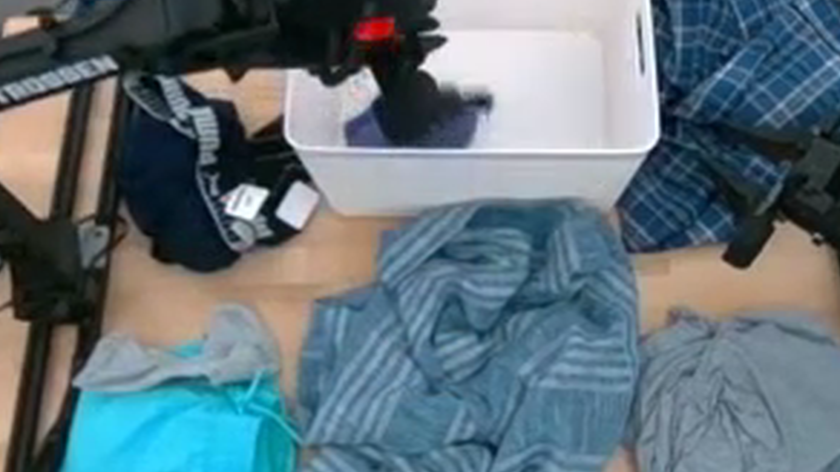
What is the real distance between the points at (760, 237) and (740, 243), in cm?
2.0
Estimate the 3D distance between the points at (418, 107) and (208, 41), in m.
0.178
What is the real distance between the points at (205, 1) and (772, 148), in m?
0.579
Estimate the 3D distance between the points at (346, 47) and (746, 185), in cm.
41.9
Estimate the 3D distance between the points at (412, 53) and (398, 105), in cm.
4.9
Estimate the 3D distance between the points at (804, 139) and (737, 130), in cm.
6.4
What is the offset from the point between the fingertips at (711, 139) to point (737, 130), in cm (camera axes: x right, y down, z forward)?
2.6, -0.9, -0.1
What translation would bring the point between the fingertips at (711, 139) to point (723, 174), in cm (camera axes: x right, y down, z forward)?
0.4, 3.4, -2.7
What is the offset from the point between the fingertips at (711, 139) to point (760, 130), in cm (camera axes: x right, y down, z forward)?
4.6, -0.9, -1.2
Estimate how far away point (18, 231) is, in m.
0.827
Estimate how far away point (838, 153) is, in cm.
82.8
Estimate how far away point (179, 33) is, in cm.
62.0
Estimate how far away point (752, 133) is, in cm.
92.1
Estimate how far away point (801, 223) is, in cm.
88.6
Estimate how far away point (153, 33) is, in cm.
62.6
